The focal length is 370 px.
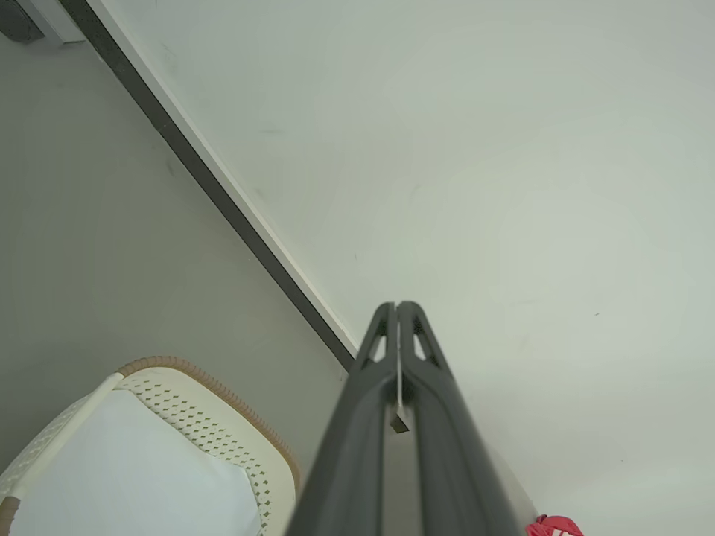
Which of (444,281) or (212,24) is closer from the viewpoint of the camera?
(212,24)

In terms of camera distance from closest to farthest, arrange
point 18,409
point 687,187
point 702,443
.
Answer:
point 18,409 → point 687,187 → point 702,443

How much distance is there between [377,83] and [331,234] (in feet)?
0.942

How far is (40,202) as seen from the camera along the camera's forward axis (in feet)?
1.617

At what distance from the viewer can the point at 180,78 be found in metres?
0.645

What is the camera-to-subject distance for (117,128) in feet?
2.062

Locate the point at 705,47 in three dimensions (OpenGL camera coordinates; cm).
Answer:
(49.0, 31.6, -45.8)

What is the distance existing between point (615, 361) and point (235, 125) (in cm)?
92.2

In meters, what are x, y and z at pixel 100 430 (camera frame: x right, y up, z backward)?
(-0.279, -0.177, -0.401)

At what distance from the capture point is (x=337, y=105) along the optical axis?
61.5cm

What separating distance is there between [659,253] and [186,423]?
2.697 feet

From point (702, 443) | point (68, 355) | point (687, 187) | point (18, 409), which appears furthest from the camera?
point (702, 443)

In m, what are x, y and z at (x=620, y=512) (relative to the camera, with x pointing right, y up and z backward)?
(0.845, -0.789, -1.028)

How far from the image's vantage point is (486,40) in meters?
0.523

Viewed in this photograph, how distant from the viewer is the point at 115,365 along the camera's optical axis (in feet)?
1.630

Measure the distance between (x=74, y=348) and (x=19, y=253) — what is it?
0.129 m

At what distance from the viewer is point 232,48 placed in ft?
1.981

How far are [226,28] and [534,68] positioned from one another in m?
0.479

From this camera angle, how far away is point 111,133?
61.6 cm

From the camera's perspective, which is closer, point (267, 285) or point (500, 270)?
point (500, 270)

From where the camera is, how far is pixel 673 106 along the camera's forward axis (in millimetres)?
502

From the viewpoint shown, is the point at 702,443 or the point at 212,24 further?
the point at 702,443

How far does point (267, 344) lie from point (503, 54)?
0.653 m
